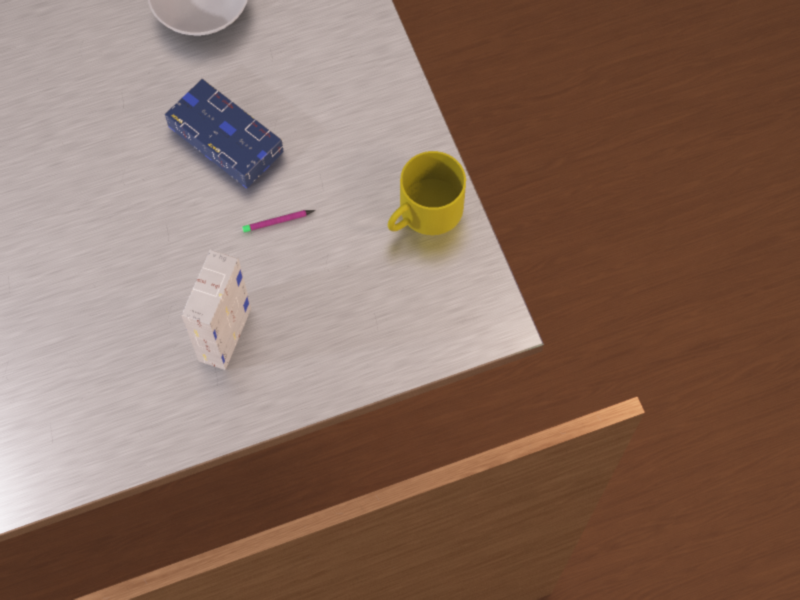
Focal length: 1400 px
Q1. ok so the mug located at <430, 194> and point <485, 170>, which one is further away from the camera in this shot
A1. point <485, 170>

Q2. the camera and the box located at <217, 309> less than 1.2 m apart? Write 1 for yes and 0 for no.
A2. 0

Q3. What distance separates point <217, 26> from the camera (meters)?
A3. 2.09

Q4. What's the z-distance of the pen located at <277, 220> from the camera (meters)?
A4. 1.97

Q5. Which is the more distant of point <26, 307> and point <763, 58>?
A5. point <763, 58>

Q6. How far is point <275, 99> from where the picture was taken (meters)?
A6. 2.06

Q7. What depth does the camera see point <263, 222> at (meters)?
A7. 1.97

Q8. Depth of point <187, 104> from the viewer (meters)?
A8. 2.01

